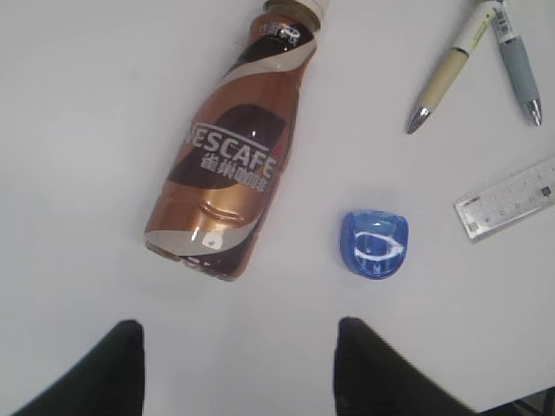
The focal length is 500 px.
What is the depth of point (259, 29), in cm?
26.2
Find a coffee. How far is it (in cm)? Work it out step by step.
Pixel: (235, 164)
Edge pixels: (199, 108), (292, 145)
Size in the image = √((292 - 199)² + (145 - 108)²) = 100 px
Real size ≈ 5.1 cm
Depth = focal length · real size / size in the image = 500 · 5.1 / 100 = 25.5 cm
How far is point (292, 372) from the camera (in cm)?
30.8
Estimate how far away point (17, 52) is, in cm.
28.5
